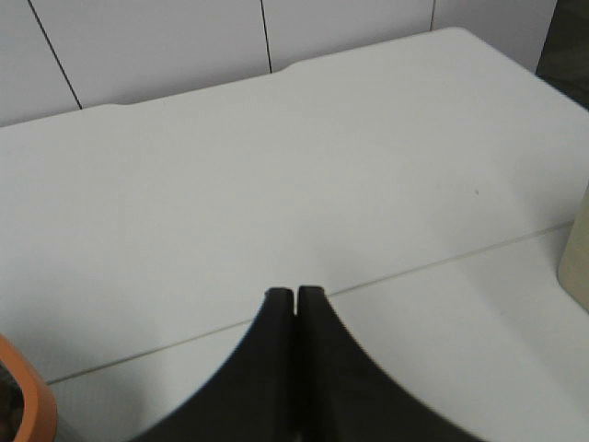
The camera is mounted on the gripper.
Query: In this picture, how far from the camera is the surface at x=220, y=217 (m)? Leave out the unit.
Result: 0.66
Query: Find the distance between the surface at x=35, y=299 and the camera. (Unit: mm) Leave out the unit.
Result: 587
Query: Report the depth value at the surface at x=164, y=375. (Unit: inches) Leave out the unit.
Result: 19
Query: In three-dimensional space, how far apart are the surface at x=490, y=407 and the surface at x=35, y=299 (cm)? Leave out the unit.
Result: 54
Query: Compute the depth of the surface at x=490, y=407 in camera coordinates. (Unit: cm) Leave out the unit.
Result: 44
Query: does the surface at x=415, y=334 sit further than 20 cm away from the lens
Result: Yep
